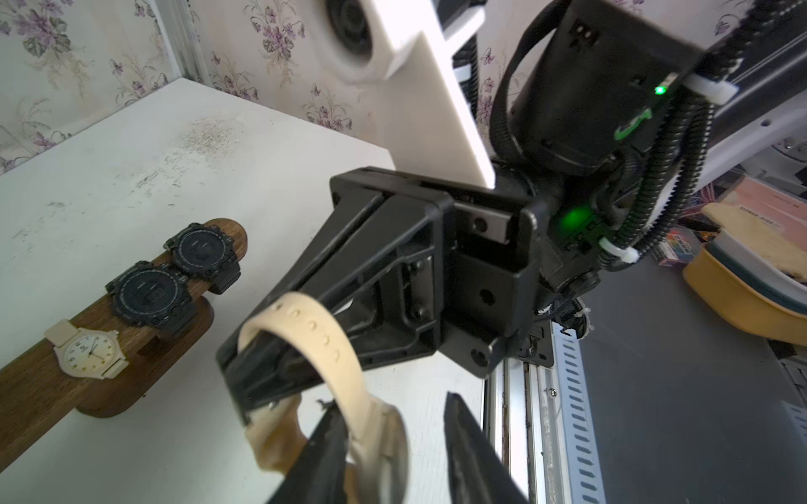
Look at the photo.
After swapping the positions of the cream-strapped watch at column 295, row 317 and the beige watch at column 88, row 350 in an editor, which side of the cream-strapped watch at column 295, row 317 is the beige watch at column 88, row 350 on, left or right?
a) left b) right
b
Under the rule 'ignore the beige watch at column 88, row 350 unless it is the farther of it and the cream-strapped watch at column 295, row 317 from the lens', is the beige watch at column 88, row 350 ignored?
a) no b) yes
a
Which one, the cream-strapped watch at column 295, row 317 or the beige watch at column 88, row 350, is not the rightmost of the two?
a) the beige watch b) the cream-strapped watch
a
